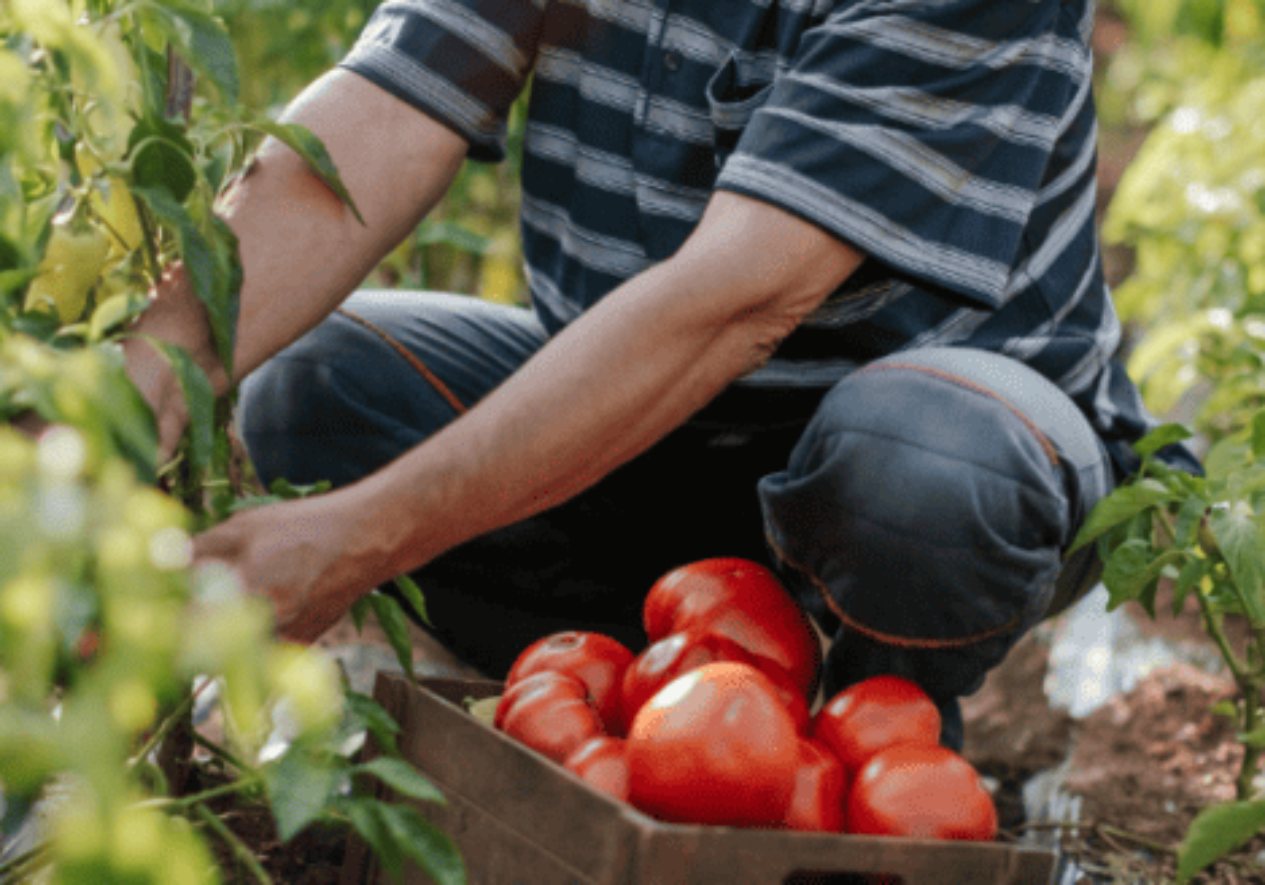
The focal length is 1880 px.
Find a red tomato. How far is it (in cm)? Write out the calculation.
Pixel: (697, 657)
Endpoints: (632, 665), (788, 678)
Span in pixels = √((788 - 632)² + (678 - 665)²) = 157 px
Real span ≈ 8.1 cm
Depth = focal length × real span / span in pixels = 1880 × 8.1 / 157 = 97.0 cm
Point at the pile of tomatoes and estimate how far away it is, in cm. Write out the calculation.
Pixel: (743, 721)
Endpoints: (516, 662), (985, 791)
Span in pixels = √((985 - 516)² + (791 - 662)²) = 486 px
Real span ≈ 23.9 cm
Depth = focal length × real span / span in pixels = 1880 × 23.9 / 486 = 92.5 cm
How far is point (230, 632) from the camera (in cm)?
55.6
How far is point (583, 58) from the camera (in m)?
1.206
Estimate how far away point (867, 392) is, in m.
1.031
